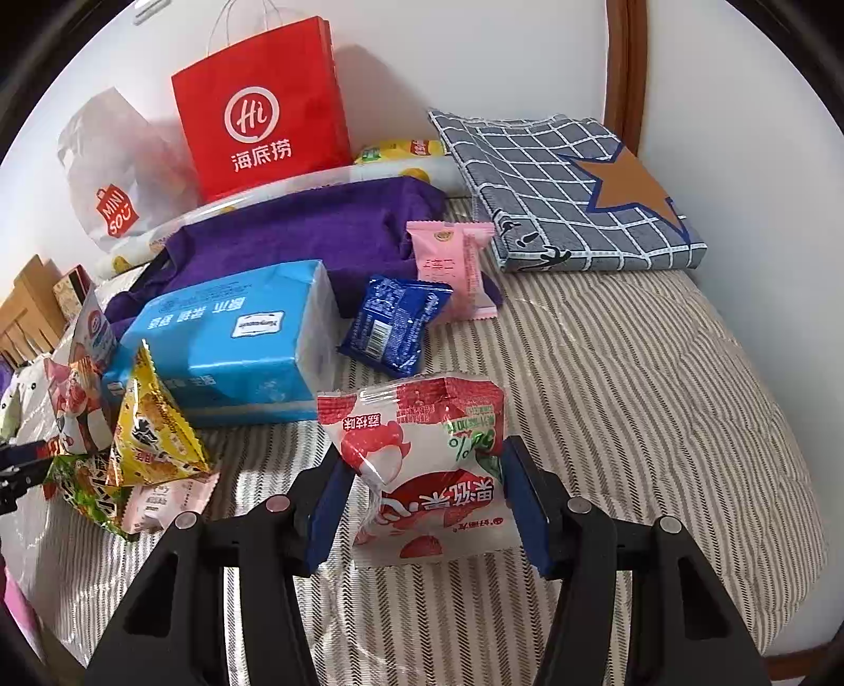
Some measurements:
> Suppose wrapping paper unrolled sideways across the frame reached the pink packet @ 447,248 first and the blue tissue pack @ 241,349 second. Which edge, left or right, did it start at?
Right.
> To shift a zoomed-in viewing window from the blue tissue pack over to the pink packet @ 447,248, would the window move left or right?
Right.
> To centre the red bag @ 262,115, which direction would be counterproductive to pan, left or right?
Right.
